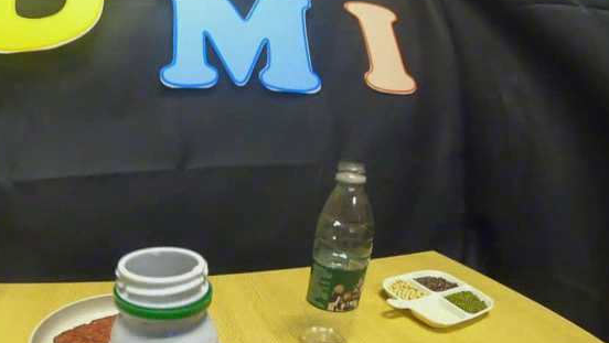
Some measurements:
**If you stretched a string from the spot at (361,236) straight to the spot at (334,130), how long would it be?**
~466mm

**How much distance separates the camera from the spot at (427,156)?**
I'd say 966mm.

**Is the spot at (132,172) at a shallower depth than the spot at (353,274)?**
No

**quick check: the spot at (334,130) or the spot at (102,111) closer to cam?**
The spot at (102,111) is closer.

**what is distance between the spot at (132,172) and the spot at (102,111)**
Approximately 139mm.

**Give me the depth of the spot at (236,179).**
Depth: 676mm.

**What's the distance to the spot at (361,236) from the camera position?**
The spot at (361,236) sits about 361mm away.

